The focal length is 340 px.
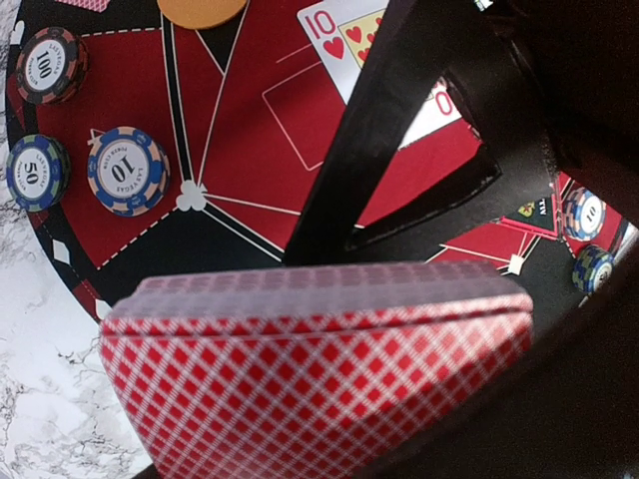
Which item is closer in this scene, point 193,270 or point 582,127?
point 582,127

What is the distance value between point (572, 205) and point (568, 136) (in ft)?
0.569

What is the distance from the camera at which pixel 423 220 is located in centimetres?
8.0

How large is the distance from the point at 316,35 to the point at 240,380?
16.2 centimetres

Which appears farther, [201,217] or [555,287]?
[555,287]

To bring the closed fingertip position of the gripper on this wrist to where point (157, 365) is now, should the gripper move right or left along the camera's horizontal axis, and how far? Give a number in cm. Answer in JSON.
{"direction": "left", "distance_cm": 2.3}

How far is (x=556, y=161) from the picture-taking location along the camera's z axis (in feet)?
0.257

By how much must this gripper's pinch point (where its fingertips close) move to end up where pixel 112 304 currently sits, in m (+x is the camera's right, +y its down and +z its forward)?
(-0.124, -0.019, 0.073)

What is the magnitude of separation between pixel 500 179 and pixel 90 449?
1.067ft

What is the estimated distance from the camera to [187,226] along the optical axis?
16.3 centimetres

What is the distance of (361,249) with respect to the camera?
0.081 meters

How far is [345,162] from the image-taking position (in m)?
0.068

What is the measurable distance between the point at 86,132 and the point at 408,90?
0.163 metres

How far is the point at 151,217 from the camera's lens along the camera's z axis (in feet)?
0.517

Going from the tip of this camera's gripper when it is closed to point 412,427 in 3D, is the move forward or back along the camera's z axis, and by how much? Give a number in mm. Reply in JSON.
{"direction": "back", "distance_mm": 47}

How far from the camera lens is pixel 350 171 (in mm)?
69

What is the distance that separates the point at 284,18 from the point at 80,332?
0.710 ft

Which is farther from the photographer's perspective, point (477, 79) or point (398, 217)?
point (398, 217)

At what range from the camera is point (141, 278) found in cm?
16.6

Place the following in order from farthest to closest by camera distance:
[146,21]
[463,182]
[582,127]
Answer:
[146,21]
[463,182]
[582,127]

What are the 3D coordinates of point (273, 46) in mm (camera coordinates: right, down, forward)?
(-26, -98, 144)

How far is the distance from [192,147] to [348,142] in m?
0.114

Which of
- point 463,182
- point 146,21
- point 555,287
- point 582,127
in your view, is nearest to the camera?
point 582,127

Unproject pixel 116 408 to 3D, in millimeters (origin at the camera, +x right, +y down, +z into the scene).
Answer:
(-149, 115, 189)

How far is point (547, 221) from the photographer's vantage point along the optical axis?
0.638 ft

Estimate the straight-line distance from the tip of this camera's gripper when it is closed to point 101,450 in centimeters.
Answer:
24.1

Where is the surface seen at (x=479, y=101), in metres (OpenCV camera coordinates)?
(0.034, -0.032, 0.064)
